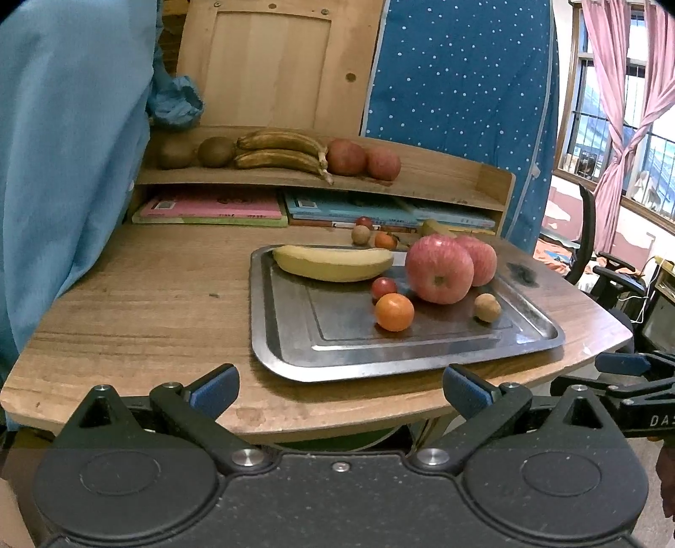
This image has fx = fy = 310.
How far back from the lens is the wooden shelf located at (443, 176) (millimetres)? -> 614
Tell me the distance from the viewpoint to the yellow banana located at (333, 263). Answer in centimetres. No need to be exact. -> 30
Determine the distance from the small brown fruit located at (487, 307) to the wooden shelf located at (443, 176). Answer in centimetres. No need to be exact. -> 43
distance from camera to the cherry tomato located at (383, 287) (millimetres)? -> 288
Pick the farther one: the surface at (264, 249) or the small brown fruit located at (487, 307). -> surface at (264, 249)
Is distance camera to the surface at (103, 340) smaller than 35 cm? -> Yes.
